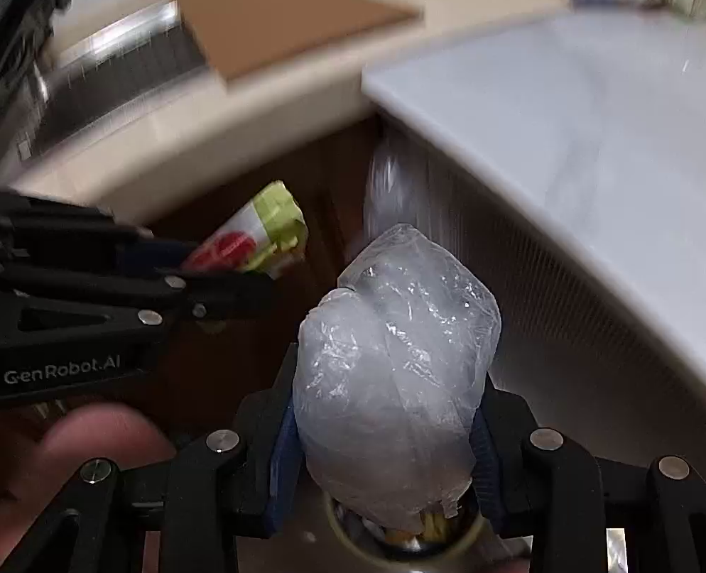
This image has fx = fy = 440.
Comparing the point at (688, 228) with the point at (25, 173), the nearer to the camera is the point at (688, 228).
Of the point at (75, 232) and the packet at pixel (258, 230), the camera is farther from the packet at pixel (258, 230).
Relative to the camera, the point at (549, 106) sits at a depth of 22.1 centimetres.
Checking the point at (171, 165) against the point at (52, 96), the one with less depth is the point at (171, 165).
The scene depth at the point at (577, 15) is 29.7 centimetres.
